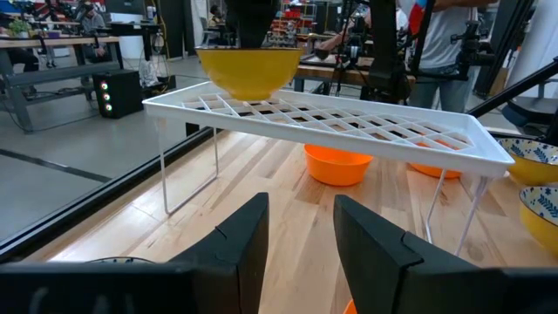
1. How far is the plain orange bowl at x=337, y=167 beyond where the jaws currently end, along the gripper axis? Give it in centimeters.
About 31.6 centimeters.
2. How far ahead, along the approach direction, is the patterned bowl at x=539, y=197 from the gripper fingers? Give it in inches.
9.6 inches in the pointing direction.
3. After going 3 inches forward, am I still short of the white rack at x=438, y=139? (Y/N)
Y
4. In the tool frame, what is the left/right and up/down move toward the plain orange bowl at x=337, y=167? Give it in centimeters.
Go 7.7 centimeters to the right and 10.6 centimeters down.
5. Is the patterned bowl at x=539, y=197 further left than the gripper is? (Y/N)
N
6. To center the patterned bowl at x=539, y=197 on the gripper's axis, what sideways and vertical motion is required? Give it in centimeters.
Aligning the claw with the patterned bowl at x=539, y=197 in gripper coordinates takes 34.0 centimeters to the right and 12.3 centimeters down.
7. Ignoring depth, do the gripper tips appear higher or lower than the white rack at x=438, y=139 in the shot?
The gripper tips are lower in the shot.
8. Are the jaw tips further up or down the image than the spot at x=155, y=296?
The jaw tips are further up in the image.
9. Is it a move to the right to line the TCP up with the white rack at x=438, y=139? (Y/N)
Y
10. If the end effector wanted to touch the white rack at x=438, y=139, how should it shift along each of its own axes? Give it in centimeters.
The fingertips will meet the white rack at x=438, y=139 after a gripper-frame move of 14.5 centimeters to the right, 2.0 centimeters down and 17.2 centimeters forward.
